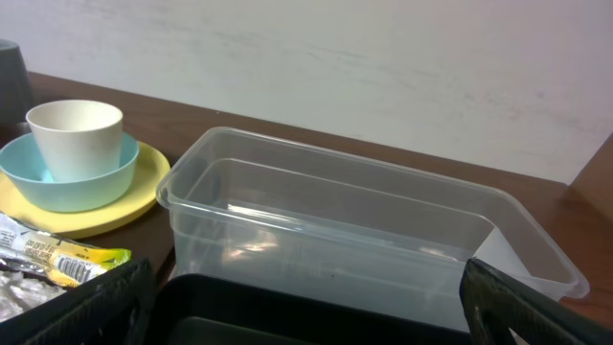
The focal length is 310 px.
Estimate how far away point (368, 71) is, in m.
0.543
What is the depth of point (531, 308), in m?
0.064
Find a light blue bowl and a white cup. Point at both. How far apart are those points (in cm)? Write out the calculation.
Light blue bowl: pixel (79, 195), depth ≈ 29.2 cm
White cup: pixel (71, 153), depth ≈ 28.6 cm
Difference across the image ≈ 4.0 cm
Depth difference = 29.2 - 28.6 = 0.6 cm
Straight-line distance = √(difference across the image² + depth difference²) = √(4.0² + 0.6²) = 4.0 cm
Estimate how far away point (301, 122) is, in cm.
60.1
